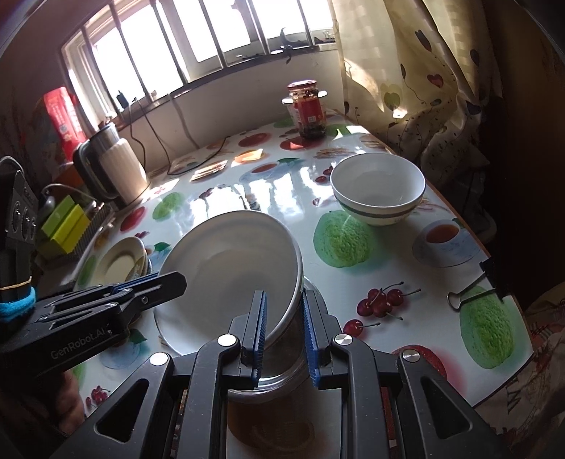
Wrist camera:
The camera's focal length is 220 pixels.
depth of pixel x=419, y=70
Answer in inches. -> Around 16.5 in.
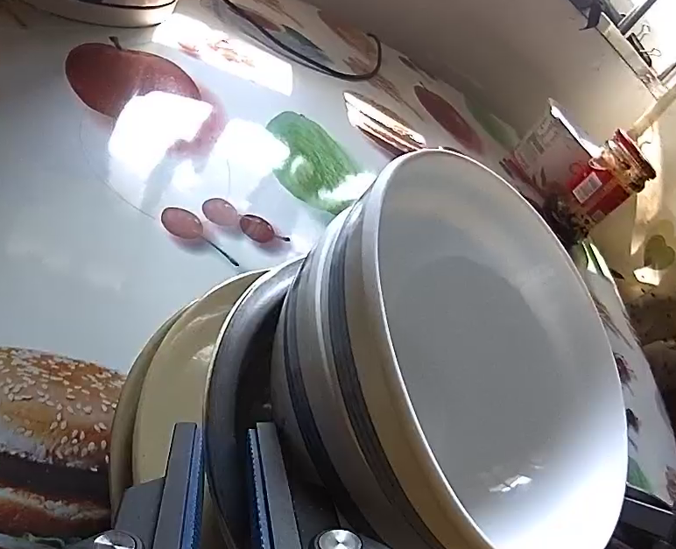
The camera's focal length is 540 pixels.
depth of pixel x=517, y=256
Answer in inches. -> Around 6.4 in.
